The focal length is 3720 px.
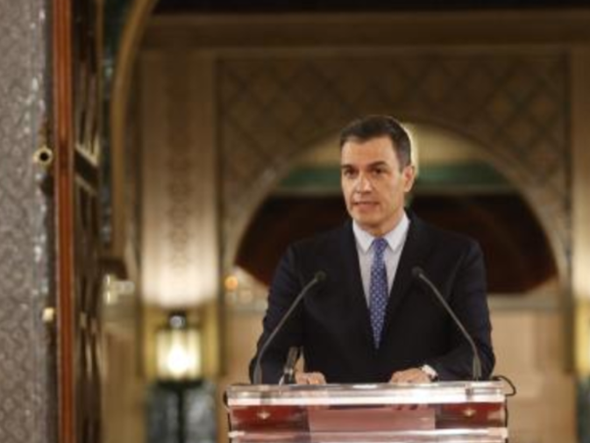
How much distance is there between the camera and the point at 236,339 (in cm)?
2657

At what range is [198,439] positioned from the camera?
25.6m

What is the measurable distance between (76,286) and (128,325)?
13750 mm

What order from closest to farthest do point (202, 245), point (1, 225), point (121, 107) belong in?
point (1, 225), point (121, 107), point (202, 245)

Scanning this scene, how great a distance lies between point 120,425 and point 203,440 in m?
1.06

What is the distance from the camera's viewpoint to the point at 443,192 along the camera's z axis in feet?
89.4

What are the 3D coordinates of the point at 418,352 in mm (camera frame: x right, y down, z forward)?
(319, 337, 9590)

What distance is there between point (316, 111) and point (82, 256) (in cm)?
1276

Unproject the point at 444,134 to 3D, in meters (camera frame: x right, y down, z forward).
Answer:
(1.06, -0.62, 26.53)

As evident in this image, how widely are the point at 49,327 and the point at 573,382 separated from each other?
44.9 feet

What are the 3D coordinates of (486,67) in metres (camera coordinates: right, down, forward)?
(1.34, -1.08, 26.08)

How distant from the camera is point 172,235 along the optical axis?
84.5ft

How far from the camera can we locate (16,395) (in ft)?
41.7

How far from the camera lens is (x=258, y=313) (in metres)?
26.5

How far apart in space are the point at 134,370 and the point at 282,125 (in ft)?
6.60

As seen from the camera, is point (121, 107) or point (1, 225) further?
point (121, 107)

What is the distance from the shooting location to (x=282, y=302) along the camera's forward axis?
31.7ft

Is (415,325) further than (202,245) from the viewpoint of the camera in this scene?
No

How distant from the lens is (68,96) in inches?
494

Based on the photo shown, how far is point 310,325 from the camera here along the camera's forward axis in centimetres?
966

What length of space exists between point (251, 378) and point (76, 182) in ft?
13.1

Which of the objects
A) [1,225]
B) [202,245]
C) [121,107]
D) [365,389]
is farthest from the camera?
[202,245]

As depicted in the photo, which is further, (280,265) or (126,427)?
(126,427)
